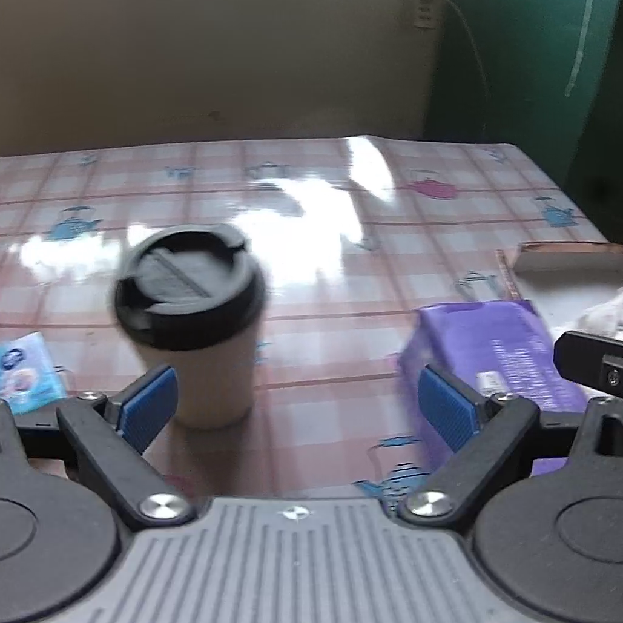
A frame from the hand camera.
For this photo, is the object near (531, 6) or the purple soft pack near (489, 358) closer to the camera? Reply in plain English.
Of the purple soft pack near (489, 358) and the object near (531, 6), the one nearer the lens is the purple soft pack.
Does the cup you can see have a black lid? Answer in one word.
Yes
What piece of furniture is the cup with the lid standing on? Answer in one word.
Table
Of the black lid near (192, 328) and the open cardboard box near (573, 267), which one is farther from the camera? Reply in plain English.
Of the open cardboard box near (573, 267) and the black lid near (192, 328), the more remote from the camera is the open cardboard box.
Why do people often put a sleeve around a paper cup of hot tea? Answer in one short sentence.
It protects their fingers from the heat.
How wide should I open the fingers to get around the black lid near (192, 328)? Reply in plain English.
The real width of the black lid near (192, 328) is roughly 8cm.
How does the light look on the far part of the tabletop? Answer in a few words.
Bright, with strong glare
